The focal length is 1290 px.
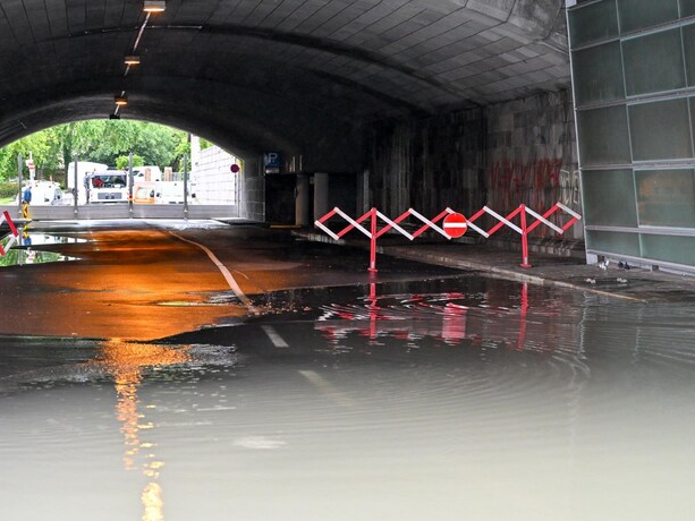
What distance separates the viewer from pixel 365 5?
90.7 feet

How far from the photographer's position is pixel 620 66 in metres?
23.7

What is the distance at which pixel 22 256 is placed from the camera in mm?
28912

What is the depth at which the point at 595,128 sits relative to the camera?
25.1m

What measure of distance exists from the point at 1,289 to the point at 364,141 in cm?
3120

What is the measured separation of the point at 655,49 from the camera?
73.6 ft

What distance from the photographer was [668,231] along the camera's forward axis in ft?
74.7

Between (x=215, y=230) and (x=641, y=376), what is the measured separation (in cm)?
3824

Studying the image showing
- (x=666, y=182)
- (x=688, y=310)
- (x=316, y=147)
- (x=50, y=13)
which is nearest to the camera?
(x=688, y=310)

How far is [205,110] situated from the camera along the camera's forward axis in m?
51.9

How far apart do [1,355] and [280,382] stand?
321 centimetres

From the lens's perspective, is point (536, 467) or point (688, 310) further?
point (688, 310)

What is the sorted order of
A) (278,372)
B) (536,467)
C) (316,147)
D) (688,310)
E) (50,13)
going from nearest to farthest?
(536,467) < (278,372) < (688,310) < (50,13) < (316,147)

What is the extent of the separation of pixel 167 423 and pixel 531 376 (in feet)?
11.0

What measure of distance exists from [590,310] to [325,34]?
17.7 meters

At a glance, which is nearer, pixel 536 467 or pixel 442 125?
pixel 536 467

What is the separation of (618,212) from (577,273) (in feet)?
7.93

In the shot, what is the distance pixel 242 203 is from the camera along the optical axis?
6924cm

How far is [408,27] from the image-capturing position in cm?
2894

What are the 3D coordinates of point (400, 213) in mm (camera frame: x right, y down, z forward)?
(1862, -1644, 44971)

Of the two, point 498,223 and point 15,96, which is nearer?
point 498,223

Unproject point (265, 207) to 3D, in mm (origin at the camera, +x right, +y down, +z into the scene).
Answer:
(-3687, -2381, 58120)

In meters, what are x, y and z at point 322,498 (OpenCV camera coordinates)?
(-0.12, 1.19, 6.40)
